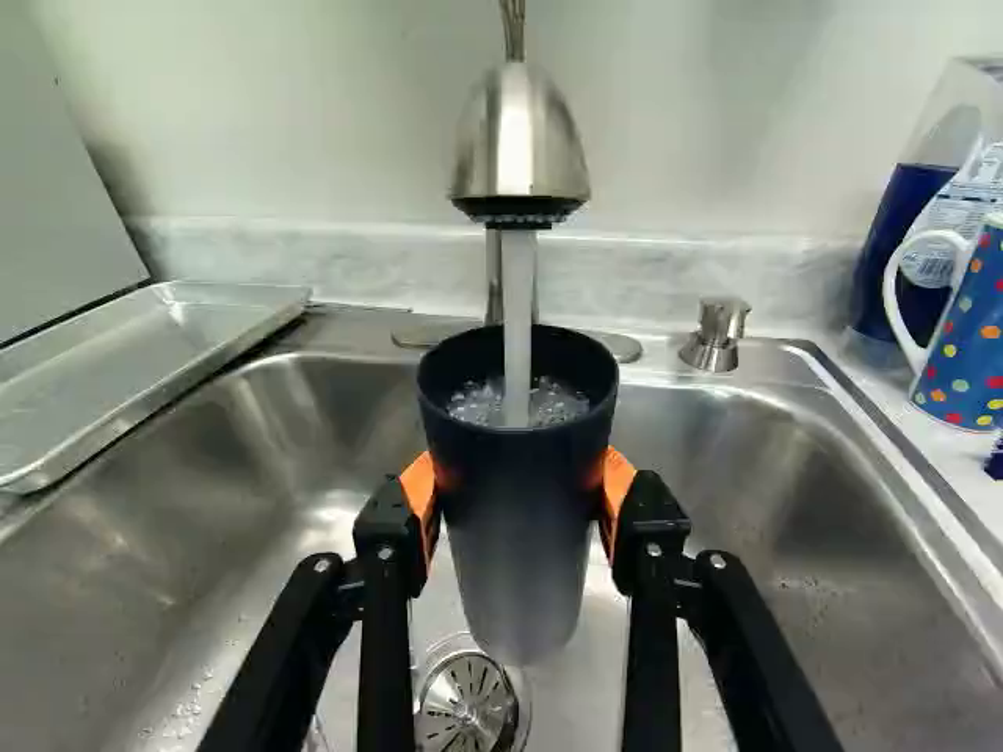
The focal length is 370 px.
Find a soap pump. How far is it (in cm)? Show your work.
Location: (716, 332)
Edge pixels: (705, 371), (721, 298)
Size in pixels = sqrt((721 - 705)^2 + (371 - 298)^2) = 75 px
Actual size ≈ 6.6 cm
Depth = focal length * actual size / size in pixels = 370 * 6.6 / 75 = 32.6 cm
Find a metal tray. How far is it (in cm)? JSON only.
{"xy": [140, 368], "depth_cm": 35.0}
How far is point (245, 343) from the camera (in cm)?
35.4
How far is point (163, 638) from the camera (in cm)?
29.9
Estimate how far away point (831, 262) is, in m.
0.37
